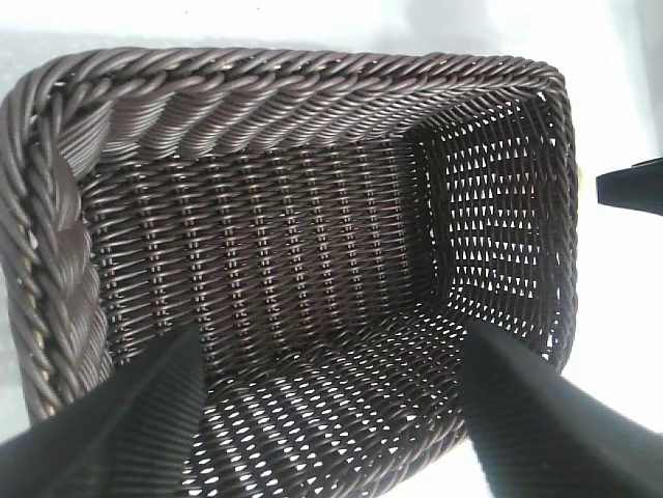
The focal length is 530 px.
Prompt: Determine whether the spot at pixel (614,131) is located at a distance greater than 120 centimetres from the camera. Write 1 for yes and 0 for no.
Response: 0

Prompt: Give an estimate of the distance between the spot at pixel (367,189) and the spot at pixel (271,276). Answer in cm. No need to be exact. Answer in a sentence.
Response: A straight line from the spot at pixel (367,189) to the spot at pixel (271,276) would be 8 centimetres long.

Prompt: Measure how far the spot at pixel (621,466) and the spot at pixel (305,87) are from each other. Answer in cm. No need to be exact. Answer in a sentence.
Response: The distance from the spot at pixel (621,466) to the spot at pixel (305,87) is 16 centimetres.

